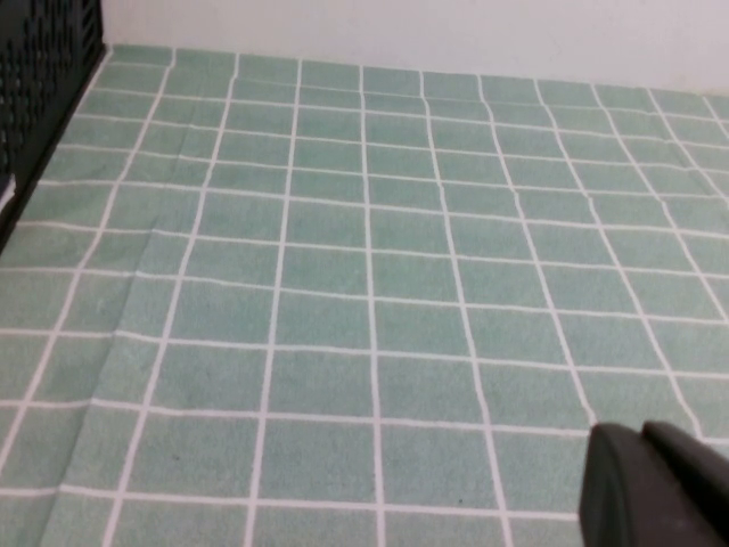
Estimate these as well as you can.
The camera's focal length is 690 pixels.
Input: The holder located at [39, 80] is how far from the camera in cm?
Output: approx. 38cm
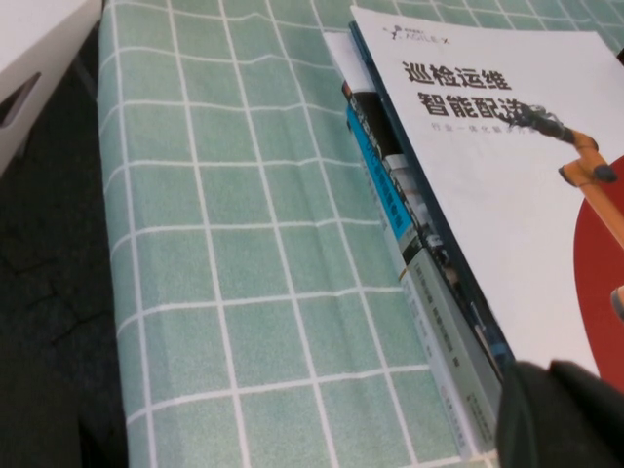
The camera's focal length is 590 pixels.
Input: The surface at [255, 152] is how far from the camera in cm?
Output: approx. 31cm
